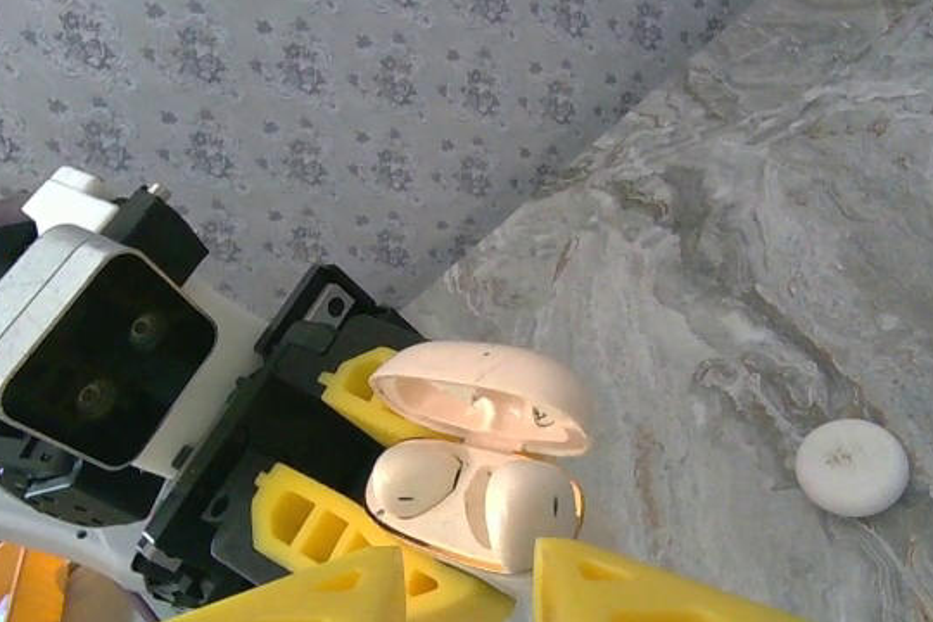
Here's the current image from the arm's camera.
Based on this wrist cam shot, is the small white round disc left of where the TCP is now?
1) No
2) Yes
1)
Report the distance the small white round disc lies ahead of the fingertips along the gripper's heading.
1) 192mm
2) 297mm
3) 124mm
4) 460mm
1)
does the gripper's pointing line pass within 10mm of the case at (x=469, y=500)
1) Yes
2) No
2)
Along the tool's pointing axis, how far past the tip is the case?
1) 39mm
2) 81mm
1)
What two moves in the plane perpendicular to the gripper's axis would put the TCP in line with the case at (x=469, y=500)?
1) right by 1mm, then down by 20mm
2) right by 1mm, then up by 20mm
1)
